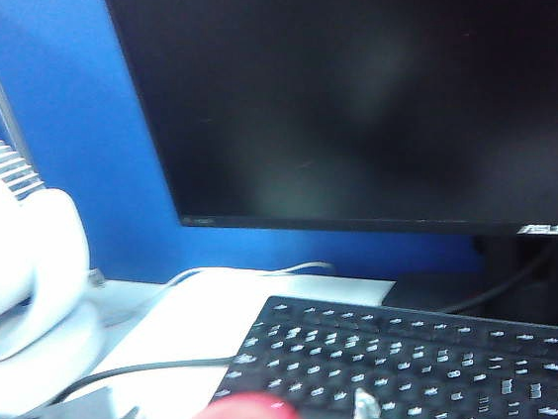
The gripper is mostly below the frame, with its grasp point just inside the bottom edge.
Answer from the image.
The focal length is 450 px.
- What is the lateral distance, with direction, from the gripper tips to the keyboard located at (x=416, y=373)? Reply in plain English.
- The lateral move that lines the hand up with the keyboard located at (x=416, y=373) is 10.4 cm right.
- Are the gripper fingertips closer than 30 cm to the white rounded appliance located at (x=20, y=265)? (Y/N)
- N.
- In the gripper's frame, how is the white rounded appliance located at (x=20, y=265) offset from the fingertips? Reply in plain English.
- The TCP reaches the white rounded appliance located at (x=20, y=265) after a tool-frame translation of 27.2 cm left, 18.4 cm down and 30.3 cm forward.
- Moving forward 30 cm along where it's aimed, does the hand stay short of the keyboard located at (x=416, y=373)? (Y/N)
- N.
